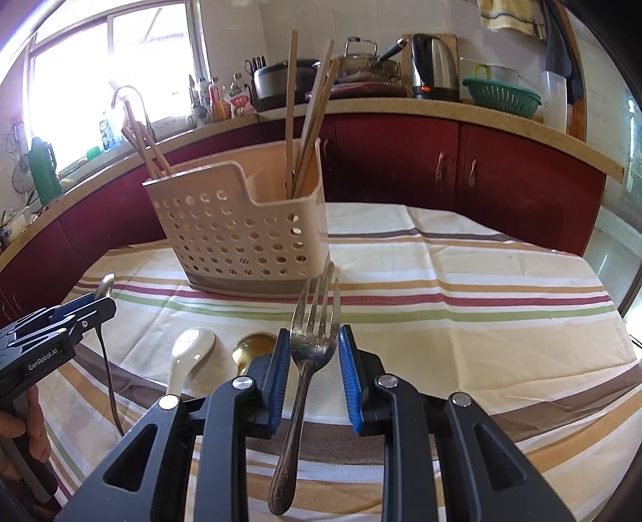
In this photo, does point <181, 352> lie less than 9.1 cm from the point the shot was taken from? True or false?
false
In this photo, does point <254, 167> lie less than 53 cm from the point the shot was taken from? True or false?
true
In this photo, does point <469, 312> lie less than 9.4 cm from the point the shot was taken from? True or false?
false
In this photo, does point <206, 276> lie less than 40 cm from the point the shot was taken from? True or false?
true
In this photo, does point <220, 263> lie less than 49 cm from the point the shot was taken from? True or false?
true
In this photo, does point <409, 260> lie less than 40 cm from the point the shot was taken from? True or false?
true
